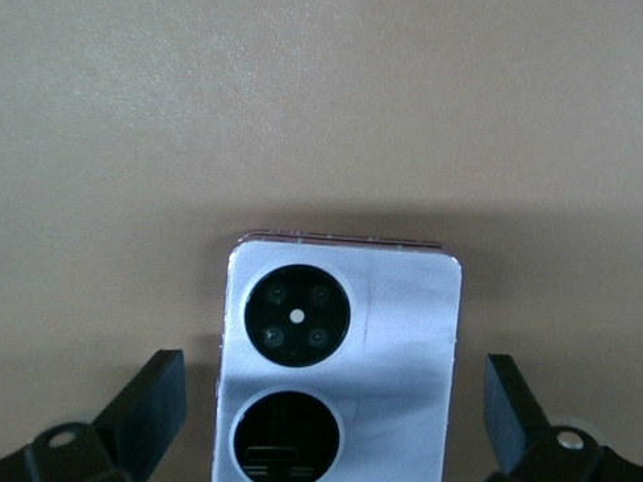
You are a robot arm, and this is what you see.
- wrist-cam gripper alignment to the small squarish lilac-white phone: 0.3 cm to the right / 2.0 cm up.
